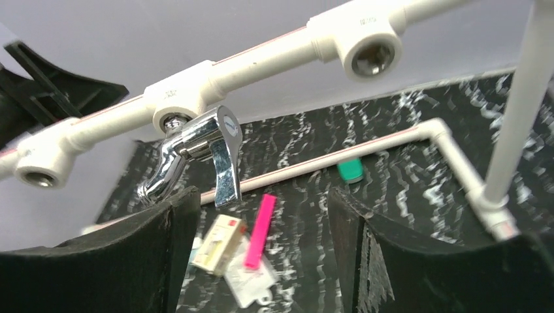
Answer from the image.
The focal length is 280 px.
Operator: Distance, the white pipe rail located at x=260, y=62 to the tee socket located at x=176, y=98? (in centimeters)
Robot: 6.8 centimeters
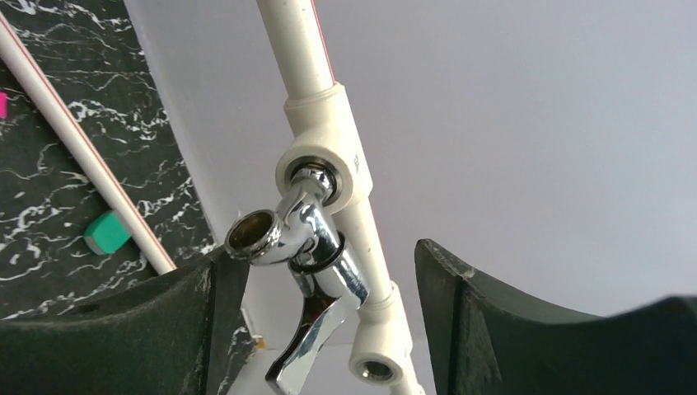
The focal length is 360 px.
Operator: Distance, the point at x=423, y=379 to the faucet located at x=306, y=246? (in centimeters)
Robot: 62.3 centimeters
